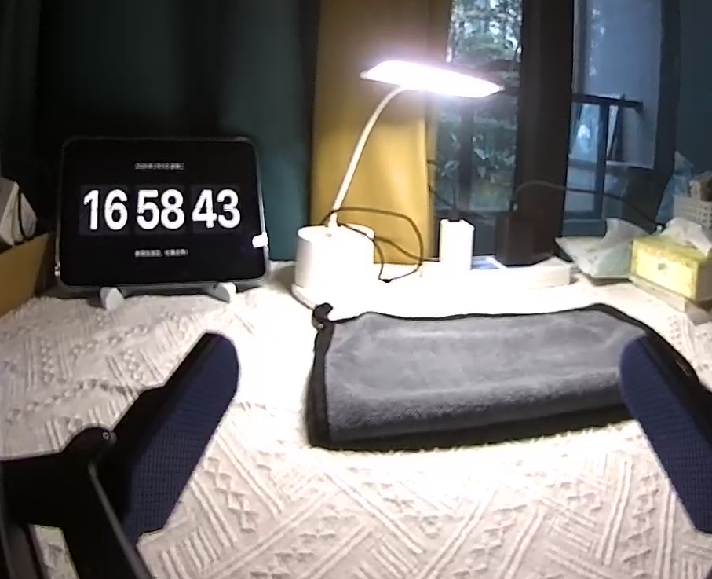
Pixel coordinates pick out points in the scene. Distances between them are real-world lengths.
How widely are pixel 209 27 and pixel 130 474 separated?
0.571m

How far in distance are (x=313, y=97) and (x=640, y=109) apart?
2.291m

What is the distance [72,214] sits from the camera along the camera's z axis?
47.2 cm

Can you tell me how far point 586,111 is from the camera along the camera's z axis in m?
2.329

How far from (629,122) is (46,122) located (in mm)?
2634

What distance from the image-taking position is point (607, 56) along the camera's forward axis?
7.486ft

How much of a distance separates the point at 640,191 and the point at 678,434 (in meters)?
2.581

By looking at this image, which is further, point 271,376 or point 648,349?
point 271,376

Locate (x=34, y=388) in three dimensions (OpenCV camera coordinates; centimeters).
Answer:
(-24.7, 8.6, 30.6)

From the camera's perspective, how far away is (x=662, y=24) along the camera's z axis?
1.791m

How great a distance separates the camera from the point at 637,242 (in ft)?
1.738

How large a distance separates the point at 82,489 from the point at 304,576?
166 millimetres

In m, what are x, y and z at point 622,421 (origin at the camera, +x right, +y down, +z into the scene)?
(0.186, 0.103, 0.301)

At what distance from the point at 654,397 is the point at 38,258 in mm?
557

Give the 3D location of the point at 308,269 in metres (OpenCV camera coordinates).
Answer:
(-0.053, -0.022, 0.534)

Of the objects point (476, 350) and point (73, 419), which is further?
point (476, 350)

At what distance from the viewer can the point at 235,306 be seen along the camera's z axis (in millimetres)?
498

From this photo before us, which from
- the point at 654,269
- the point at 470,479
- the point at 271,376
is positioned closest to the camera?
the point at 470,479

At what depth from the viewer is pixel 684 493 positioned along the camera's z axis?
72mm

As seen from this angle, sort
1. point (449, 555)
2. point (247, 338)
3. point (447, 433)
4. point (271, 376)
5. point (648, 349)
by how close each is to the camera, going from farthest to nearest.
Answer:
point (247, 338)
point (271, 376)
point (447, 433)
point (449, 555)
point (648, 349)

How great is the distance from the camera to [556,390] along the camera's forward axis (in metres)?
0.310

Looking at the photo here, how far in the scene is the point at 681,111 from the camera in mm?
1904
